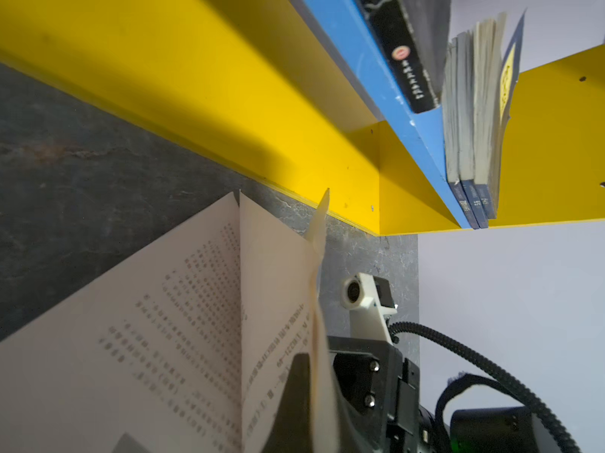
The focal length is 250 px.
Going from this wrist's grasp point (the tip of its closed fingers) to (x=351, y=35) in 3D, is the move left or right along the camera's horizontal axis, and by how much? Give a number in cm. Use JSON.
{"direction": "right", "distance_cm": 1.8}

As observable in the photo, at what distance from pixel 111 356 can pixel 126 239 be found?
0.193 ft

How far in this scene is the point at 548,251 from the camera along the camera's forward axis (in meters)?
0.558

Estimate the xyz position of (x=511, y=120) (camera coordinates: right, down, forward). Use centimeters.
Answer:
(28.4, -13.5, 34.1)

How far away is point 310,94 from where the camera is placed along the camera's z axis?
0.296 metres

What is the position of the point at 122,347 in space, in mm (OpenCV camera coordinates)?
(-97, 61, 139)

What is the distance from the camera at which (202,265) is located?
0.180 metres

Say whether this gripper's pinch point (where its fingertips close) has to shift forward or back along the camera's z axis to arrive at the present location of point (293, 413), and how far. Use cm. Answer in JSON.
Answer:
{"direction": "back", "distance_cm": 2.9}

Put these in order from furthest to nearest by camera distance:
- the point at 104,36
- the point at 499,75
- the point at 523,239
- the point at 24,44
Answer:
the point at 523,239 > the point at 499,75 > the point at 104,36 > the point at 24,44

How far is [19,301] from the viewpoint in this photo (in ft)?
0.385

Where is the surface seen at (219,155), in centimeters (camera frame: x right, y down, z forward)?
(-6.3, -5.1, 19.5)

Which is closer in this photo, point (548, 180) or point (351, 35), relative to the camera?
point (351, 35)

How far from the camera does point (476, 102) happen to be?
0.664 feet

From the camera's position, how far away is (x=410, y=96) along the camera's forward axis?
0.410 ft

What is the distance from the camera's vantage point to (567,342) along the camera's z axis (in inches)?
20.17

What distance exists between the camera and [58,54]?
12.5 cm

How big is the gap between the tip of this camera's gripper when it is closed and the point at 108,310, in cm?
11.4

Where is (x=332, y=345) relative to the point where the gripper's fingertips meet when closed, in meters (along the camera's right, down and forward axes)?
(0.021, 0.028, 0.085)

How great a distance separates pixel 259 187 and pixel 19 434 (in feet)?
0.629

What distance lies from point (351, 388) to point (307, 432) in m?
0.141

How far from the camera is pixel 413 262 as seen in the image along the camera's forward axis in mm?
619

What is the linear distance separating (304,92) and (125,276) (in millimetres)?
243

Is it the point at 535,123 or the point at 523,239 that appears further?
the point at 523,239

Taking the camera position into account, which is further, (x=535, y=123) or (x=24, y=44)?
(x=535, y=123)

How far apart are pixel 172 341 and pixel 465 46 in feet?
1.013

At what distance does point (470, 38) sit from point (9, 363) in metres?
0.354

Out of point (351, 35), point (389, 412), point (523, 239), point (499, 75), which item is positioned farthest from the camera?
point (523, 239)
